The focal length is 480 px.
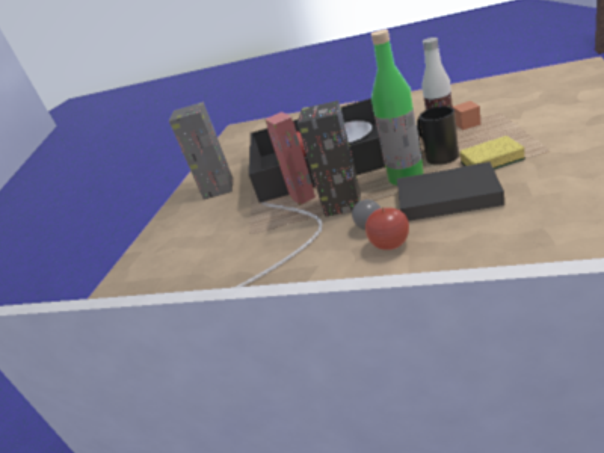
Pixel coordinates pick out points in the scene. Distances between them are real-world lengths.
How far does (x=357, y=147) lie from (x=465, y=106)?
29.7 cm

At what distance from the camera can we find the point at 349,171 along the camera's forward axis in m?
0.903

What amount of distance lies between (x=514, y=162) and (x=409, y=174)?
0.205 m

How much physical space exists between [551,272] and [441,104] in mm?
634

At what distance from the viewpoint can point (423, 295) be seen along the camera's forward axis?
52.3 centimetres

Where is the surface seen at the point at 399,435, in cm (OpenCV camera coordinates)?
(13.8, 29.4, 68.1)

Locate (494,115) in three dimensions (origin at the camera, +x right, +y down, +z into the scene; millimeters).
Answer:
(465, -269, 1138)

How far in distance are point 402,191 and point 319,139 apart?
0.613 feet

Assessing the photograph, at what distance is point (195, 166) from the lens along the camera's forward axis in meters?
1.140

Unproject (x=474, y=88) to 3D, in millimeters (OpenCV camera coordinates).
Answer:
(482, -386, 1314)

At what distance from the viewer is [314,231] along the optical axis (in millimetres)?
935

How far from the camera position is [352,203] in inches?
37.07

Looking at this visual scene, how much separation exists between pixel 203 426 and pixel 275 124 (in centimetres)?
54.7

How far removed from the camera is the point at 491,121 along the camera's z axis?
3.662ft

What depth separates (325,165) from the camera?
0.901m

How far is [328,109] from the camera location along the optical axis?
876 mm

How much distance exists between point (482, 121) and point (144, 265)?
2.731 feet

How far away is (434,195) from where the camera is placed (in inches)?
34.10
